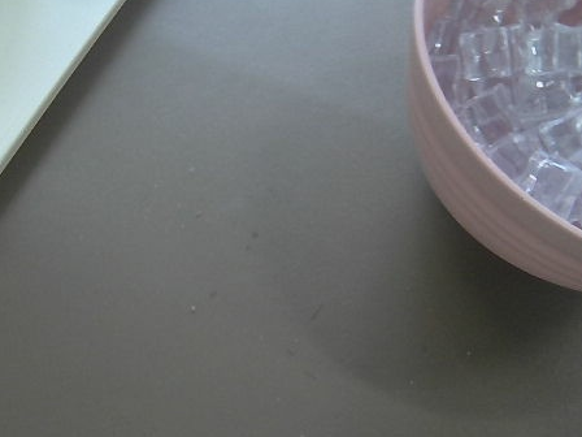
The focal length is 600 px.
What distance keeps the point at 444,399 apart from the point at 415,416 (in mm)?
18

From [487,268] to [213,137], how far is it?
15.6 centimetres

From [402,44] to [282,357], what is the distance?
19.0 centimetres

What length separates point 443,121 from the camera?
22.7 cm

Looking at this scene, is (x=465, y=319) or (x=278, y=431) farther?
(x=465, y=319)

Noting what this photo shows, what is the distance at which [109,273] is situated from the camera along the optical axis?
0.269 m

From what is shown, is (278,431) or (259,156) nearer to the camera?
(278,431)

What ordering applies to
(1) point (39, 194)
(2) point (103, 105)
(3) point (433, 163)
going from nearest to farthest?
(3) point (433, 163) < (1) point (39, 194) < (2) point (103, 105)

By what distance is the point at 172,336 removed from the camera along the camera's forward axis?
268mm

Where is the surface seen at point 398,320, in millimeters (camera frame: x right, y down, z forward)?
(52, 50, 296)

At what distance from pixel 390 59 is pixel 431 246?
0.361 ft

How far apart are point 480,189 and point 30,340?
193mm

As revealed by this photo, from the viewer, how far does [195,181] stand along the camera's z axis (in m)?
0.293

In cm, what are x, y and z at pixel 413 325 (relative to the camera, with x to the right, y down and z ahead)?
(6.0, 5.2, 29.7)

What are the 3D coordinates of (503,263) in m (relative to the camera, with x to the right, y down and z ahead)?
(0.111, 0.023, 0.320)

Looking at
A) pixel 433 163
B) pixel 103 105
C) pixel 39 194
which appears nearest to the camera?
pixel 433 163

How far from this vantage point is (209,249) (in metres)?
0.284

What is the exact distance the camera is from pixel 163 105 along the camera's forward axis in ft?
0.987

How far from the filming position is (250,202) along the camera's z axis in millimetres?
297

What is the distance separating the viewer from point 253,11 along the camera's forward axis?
0.331 metres

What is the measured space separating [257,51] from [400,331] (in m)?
0.163

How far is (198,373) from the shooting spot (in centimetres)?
26.5

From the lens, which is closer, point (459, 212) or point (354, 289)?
point (459, 212)
